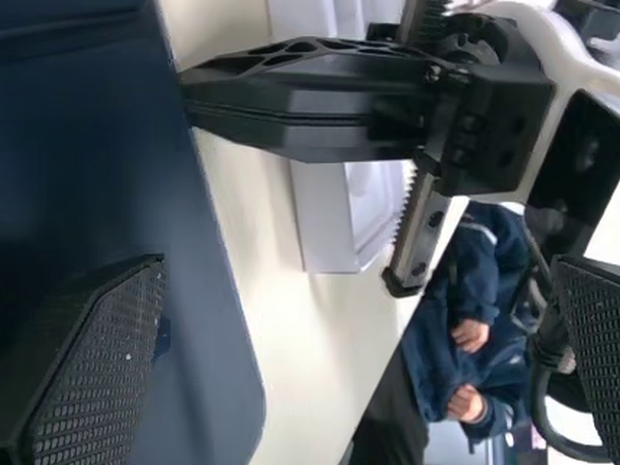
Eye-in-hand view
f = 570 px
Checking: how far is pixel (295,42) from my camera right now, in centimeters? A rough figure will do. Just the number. 15
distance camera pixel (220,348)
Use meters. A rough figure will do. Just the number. 0.15
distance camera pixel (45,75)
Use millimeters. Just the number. 96
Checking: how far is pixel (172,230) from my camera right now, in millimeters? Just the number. 133
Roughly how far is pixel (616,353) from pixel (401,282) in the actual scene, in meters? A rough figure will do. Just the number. 0.11
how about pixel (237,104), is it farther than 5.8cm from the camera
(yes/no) yes
